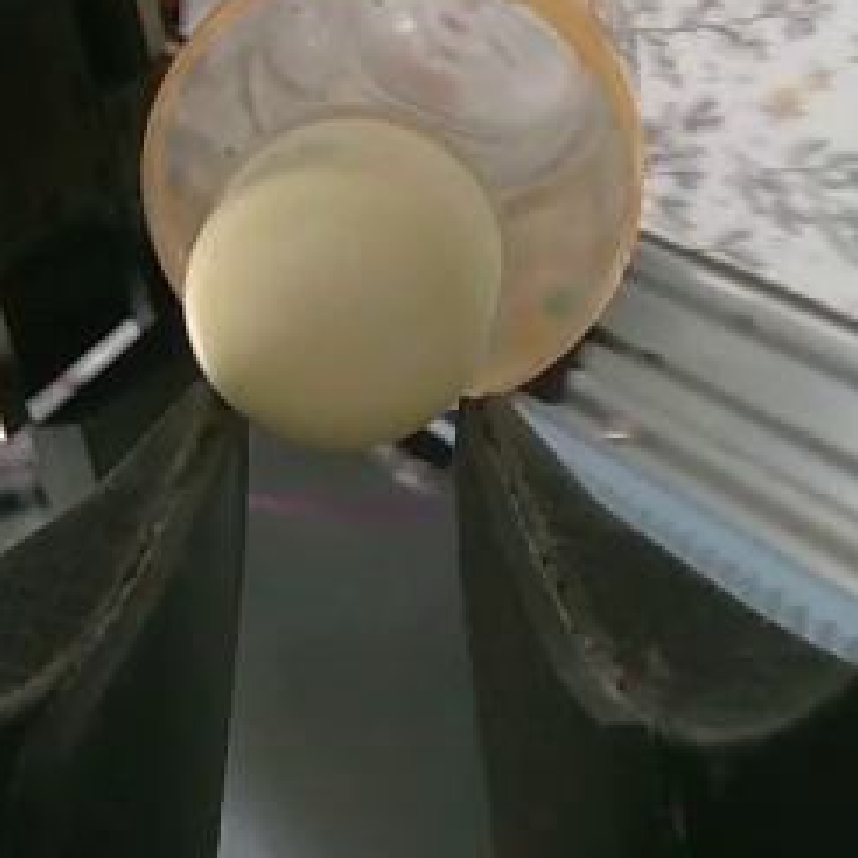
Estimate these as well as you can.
narrower than 20 millimeters, the pale bottle cap at pixel (344,288)?
A: Yes B: No
B: No
What's the range from the camera to the pale bottle cap at pixel (344,288)?
A: 94 millimeters B: 131 millimeters
B: 131 millimeters
